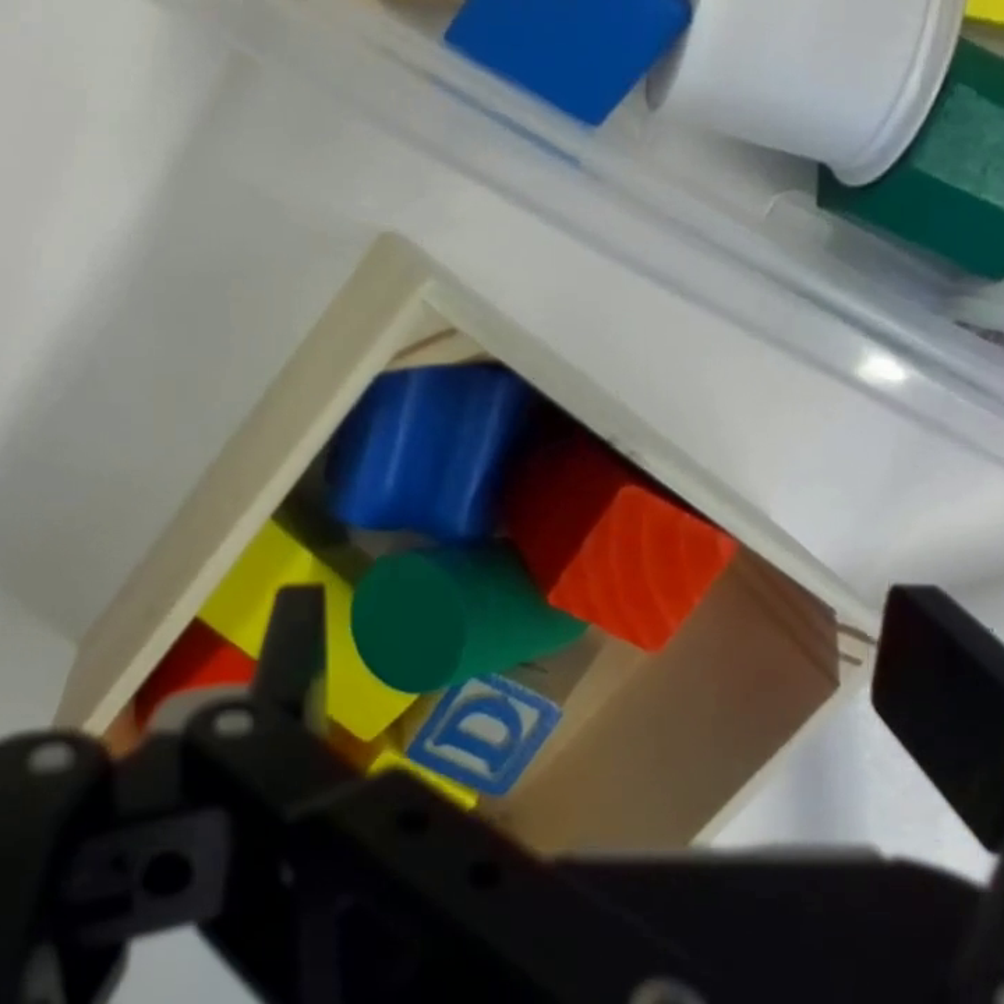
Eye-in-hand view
Q: What's the orange block's width? Tell me briefly.
A: Looks like 2.9 cm.
Q: How long is the orange block from one end to the other? Tell me briefly.
A: Roughly 4.5 cm.
Q: How far into the scene is the orange block, counting from the camera? Tell me briefly.
A: That's 18.8 cm.
